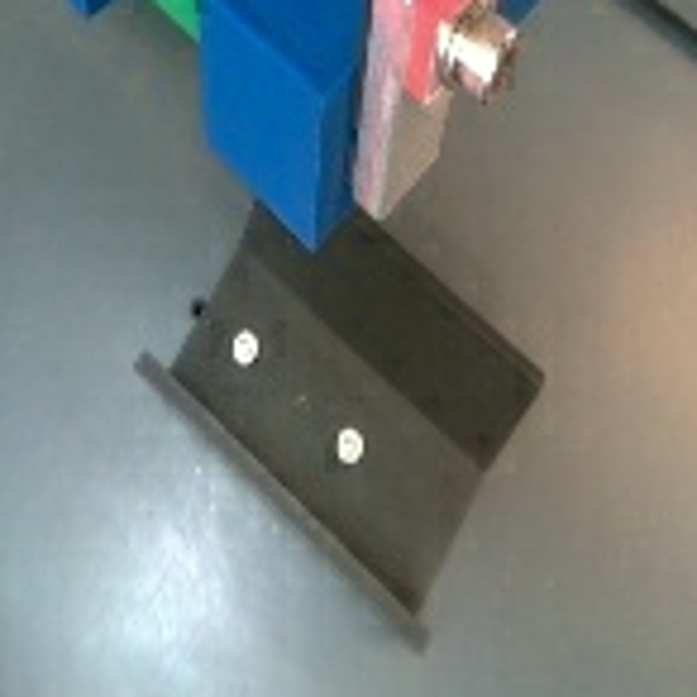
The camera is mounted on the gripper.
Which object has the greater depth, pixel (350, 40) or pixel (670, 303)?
pixel (670, 303)
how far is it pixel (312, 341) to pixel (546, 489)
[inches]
4.0
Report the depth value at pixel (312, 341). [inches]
12.1
